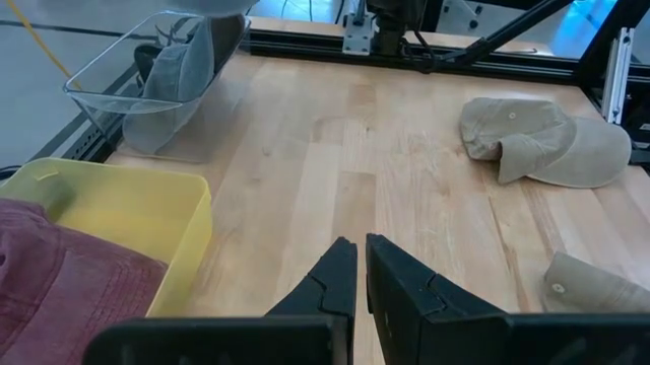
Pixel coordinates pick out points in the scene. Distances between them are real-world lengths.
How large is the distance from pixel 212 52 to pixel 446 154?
32.7 centimetres

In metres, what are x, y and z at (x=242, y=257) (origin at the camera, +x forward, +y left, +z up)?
(0.333, 0.087, -0.072)

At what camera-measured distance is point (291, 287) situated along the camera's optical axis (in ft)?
1.03

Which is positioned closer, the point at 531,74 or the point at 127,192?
the point at 127,192

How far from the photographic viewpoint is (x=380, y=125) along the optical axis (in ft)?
1.62

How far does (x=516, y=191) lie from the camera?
41.4 centimetres

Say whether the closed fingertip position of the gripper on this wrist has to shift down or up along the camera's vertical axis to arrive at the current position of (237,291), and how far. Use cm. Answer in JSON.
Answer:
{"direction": "down", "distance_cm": 8.0}

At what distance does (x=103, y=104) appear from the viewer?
1.094ft

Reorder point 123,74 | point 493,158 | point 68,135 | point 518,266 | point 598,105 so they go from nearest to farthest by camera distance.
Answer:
point 518,266, point 123,74, point 493,158, point 598,105, point 68,135

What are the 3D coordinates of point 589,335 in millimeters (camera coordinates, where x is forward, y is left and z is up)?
(35, -28, -16)

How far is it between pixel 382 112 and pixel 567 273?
1.066 ft

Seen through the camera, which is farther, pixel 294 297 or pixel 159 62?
pixel 159 62

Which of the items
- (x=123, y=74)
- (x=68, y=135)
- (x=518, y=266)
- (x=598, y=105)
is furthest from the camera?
(x=68, y=135)

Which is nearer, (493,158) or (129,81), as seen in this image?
(129,81)

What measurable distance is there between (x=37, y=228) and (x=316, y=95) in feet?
1.31

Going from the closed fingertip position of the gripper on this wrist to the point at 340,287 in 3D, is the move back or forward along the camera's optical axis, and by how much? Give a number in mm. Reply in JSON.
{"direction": "back", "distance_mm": 41}

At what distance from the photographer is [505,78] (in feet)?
2.00

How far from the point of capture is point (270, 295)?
30.8 cm

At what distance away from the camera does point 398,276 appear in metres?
0.07

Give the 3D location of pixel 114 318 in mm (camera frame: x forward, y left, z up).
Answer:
(227, 149, -93)

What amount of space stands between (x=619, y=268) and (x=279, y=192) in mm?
378

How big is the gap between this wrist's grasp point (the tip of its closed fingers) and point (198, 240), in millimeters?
241

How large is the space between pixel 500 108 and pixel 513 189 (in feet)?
0.43

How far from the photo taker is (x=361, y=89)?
0.56m

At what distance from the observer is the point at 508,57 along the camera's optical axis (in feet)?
2.07

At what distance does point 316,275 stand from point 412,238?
0.30 m

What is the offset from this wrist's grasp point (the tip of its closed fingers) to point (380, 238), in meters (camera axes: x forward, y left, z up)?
(-0.008, -0.006, 0.003)
